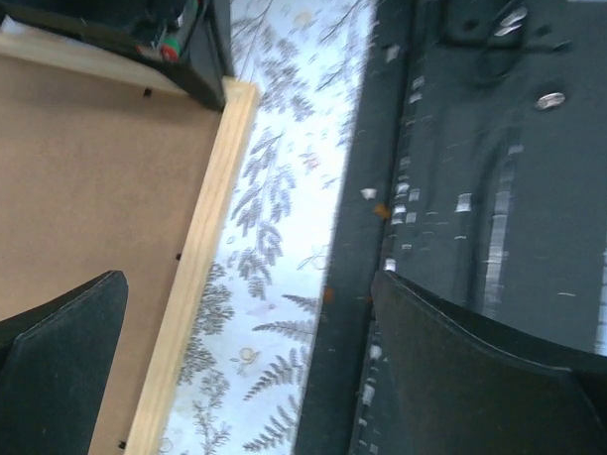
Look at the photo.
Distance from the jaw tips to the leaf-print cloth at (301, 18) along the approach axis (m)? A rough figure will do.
0.20 m

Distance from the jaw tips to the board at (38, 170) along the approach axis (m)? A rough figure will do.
0.14 m

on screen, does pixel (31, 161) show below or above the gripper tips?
Above

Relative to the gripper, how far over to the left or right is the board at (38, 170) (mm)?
Left 155 mm

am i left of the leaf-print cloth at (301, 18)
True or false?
True

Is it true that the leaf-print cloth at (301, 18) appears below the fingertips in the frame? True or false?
False

